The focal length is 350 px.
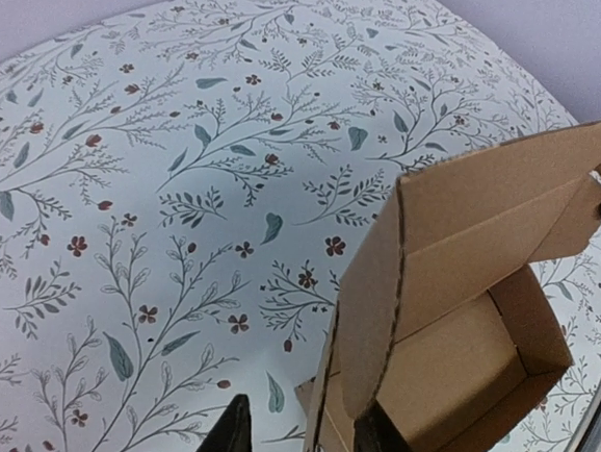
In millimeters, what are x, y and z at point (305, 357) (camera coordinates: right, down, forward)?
(3, 87, 225)

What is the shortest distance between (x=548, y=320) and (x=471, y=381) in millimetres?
75

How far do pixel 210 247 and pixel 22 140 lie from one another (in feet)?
0.75

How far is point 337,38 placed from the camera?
420 millimetres

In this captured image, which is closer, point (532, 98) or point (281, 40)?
point (281, 40)

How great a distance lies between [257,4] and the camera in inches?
17.17

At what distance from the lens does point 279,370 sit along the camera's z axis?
0.714 ft

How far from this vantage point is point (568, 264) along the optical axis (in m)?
0.31

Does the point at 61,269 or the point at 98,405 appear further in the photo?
the point at 61,269

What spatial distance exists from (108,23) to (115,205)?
30.1 centimetres

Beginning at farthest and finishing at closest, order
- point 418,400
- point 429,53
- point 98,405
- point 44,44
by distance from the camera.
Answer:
point 429,53 → point 44,44 → point 418,400 → point 98,405

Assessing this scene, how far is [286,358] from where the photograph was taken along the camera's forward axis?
8.75 inches

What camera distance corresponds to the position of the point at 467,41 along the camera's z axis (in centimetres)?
51.1

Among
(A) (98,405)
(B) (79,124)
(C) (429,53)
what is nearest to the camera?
(A) (98,405)

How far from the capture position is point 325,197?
29.0 cm

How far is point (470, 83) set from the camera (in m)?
0.43

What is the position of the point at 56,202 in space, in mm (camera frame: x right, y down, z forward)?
(-200, -19, 244)

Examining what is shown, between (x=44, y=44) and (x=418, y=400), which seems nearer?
(x=418, y=400)

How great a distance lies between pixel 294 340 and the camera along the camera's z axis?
229 millimetres

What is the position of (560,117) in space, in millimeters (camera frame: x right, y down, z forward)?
(434, -182, 463)

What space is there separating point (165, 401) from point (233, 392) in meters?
0.04

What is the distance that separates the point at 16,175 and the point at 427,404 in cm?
38.7

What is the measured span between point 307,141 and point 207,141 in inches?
3.54
